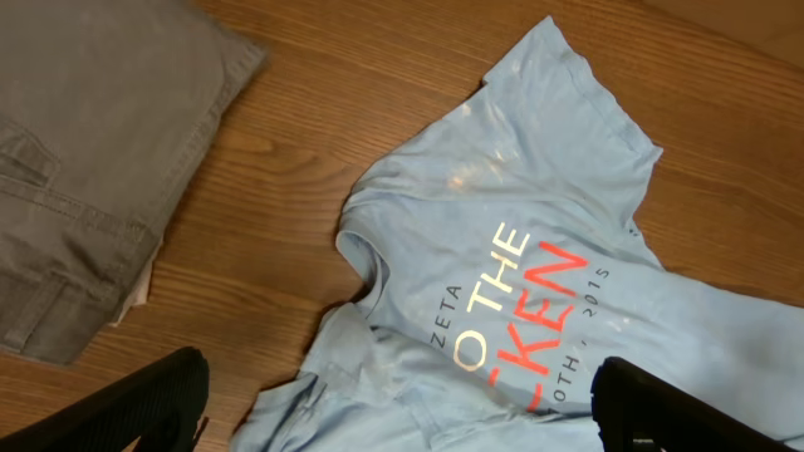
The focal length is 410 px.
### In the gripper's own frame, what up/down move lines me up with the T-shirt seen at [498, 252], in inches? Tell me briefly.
Move 4.7 in down.

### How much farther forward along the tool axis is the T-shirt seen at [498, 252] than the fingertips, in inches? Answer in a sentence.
Only counting the approach direction, the T-shirt seen at [498, 252] is forward of the fingertip plane by 10.5 in.

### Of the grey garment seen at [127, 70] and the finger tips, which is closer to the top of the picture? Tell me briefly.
The grey garment seen at [127, 70] is closer to the top edge than the finger tips.

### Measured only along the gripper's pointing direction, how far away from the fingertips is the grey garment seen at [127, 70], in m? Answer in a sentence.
The grey garment seen at [127, 70] lies ahead of the gripper tips, along the gripper axis, by 0.211 m.

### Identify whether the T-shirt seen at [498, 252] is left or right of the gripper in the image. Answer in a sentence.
To bring the tool in line with the T-shirt seen at [498, 252], nudge it right.

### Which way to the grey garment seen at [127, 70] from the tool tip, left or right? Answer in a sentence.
Relative to the end effector, the grey garment seen at [127, 70] falls on the left.

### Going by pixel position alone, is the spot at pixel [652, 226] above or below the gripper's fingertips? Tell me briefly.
The spot at pixel [652, 226] appears above the gripper's fingertips in the picture.

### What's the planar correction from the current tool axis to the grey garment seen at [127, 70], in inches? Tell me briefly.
You'd move 7.1 in left and 1.9 in up.

